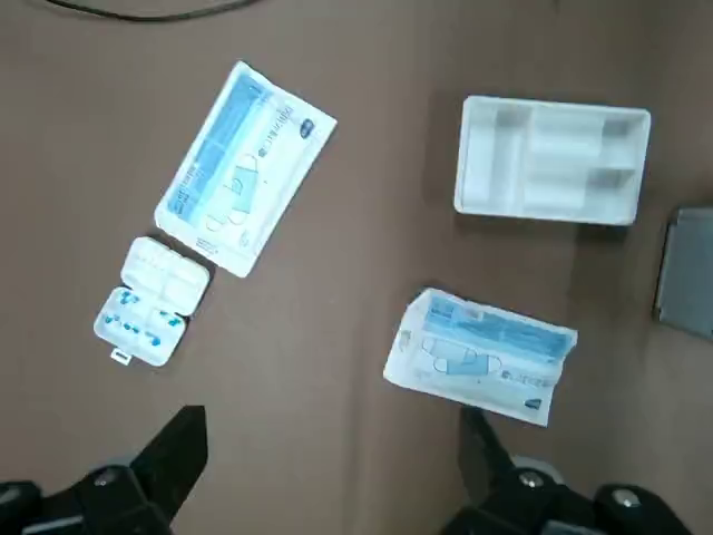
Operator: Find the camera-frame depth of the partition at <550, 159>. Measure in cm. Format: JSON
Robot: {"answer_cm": 57.5}
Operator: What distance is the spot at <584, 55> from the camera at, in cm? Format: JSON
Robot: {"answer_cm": 55.9}
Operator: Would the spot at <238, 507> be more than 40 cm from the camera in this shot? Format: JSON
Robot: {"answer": true}
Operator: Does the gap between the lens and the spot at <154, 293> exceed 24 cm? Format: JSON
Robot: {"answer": true}
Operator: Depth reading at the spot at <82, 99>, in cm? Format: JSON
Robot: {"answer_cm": 56.6}
